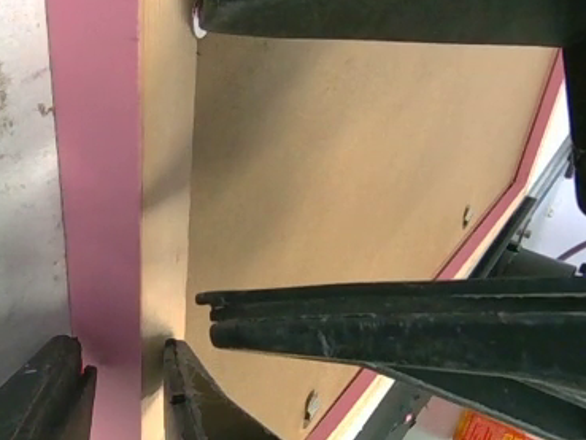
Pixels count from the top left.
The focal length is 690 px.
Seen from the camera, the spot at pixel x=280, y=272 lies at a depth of 21 centimetres.
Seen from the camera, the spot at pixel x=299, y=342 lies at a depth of 10 centimetres.
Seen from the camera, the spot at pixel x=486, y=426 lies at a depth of 103 centimetres.
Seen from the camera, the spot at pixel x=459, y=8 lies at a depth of 12 centimetres.
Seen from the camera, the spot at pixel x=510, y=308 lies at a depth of 9 centimetres.
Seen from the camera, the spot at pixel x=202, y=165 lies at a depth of 15 centimetres.
